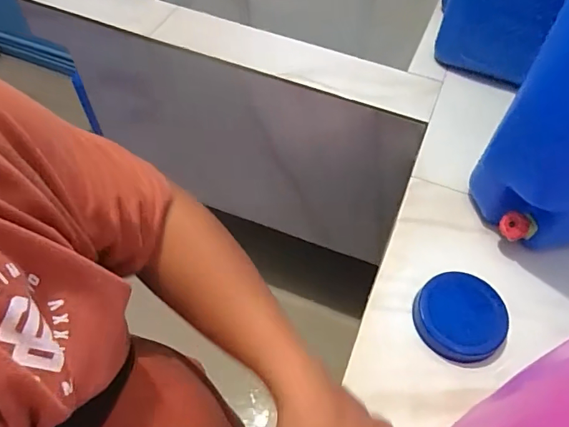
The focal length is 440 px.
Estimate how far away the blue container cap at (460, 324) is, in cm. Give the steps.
Opposite edges: (412, 318), (509, 318)
Real size ≈ 12.9 cm
Apparent size = 509 − 412 = 97 px
Distance from the camera = focal length × real size ÷ apparent size = 440 × 12.9 ÷ 97 = 58.5 cm
